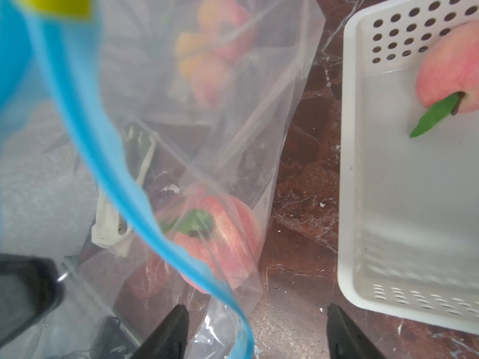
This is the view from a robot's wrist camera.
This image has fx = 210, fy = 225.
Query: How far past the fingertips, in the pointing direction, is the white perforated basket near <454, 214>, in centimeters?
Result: 12 cm.
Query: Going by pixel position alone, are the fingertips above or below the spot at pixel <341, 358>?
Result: The fingertips appear above the spot at pixel <341, 358> in the frame.
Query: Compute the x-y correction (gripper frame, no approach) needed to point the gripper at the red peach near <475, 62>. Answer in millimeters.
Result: It's 181 mm right and 98 mm up.
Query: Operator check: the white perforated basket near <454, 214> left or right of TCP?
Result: Right for the white perforated basket near <454, 214>.
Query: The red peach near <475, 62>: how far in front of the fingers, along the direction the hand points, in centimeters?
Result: Looks like 14 cm.
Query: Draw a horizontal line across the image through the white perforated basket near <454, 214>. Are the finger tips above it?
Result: No.
